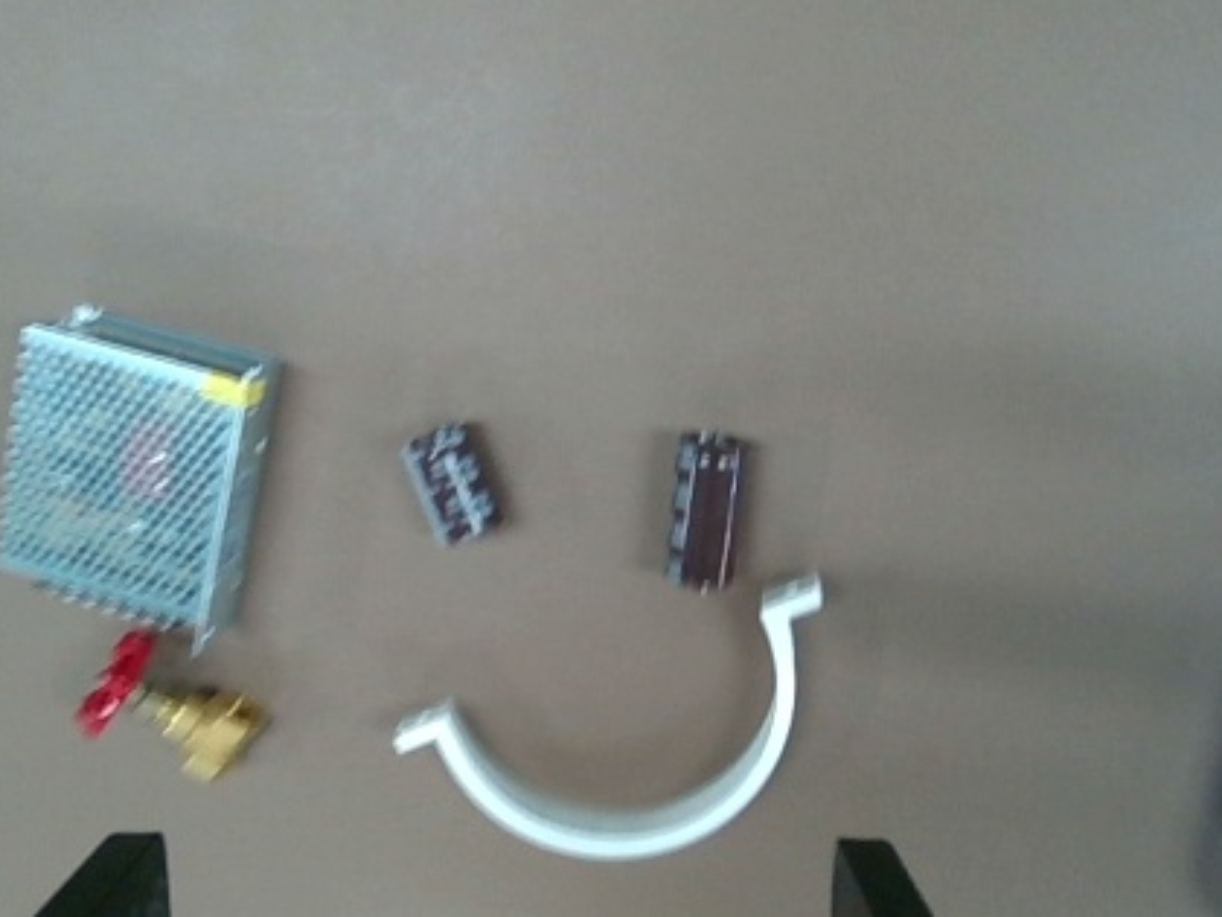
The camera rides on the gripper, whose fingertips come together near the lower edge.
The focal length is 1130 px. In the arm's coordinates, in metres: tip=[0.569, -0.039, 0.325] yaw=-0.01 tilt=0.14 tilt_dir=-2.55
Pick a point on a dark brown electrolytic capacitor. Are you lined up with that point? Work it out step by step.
Dark brown electrolytic capacitor: pixel (708, 502)
Where the gripper would land: (634, 487)
Offset right in the picture ≈ 0.032 m
Offset up in the picture ≈ -0.003 m
Picture right, in the arm's axes = (cos(yaw), sin(yaw)) = (cos(-0.01), sin(-0.01)) = (1.000, -0.010)
Picture up, in the arm's axes = (-sin(yaw), cos(yaw)) = (0.010, 1.000)
Move = offset right · picture right + offset up · picture up = 0.032 · (1.000, -0.010) + (-0.003) · (0.010, 1.000) = (0.032, -0.003) m
Goal = tip + move = (0.569, -0.039) + (0.032, -0.003) = (0.601, -0.042) m
Length of the move = √(0.032² + (-0.003)²) = 0.032 m
Lined up (within 0.02 m)? 0.032 ≥ 0.02, so no
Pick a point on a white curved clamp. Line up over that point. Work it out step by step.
White curved clamp: pixel (565, 825)
Where the gripper would land: (634, 487)
Offset right in the picture ≈ -0.032 m
Offset up in the picture ≈ -0.154 m
Picture right, in the arm's axes = (cos(yaw), sin(yaw)) = (cos(-0.01), sin(-0.01)) = (1.000, -0.010)
Picture up, in the arm's axes = (-sin(yaw), cos(yaw)) = (0.010, 1.000)
Move = offset right · picture right + offset up · picture up = -0.032 · (1.000, -0.010) + (-0.154) · (0.010, 1.000) = (-0.034, -0.154) m
Goal = tip + move = (0.569, -0.039) + (-0.034, -0.154) = (0.535, -0.193) m
Length of the move = √((-0.034)² + (-0.154)²) = 0.158 m
Lined up before moving (within 0.02 m)? 0.158 ≥ 0.02, so no
